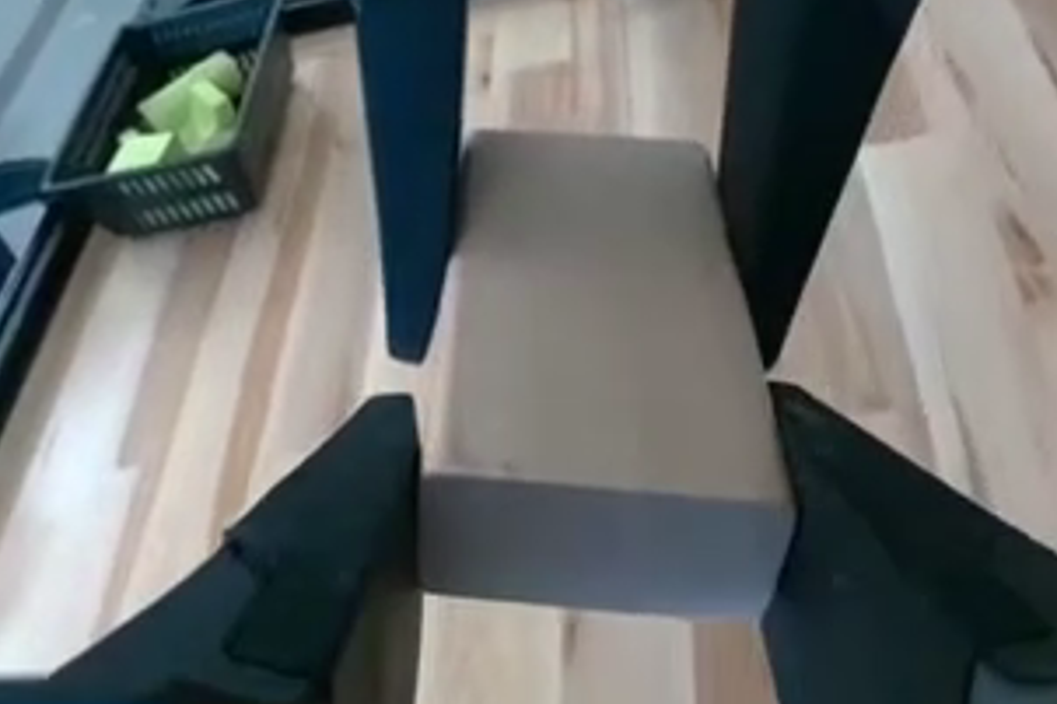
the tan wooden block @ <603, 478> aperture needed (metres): 0.03
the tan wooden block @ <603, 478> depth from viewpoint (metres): 0.09
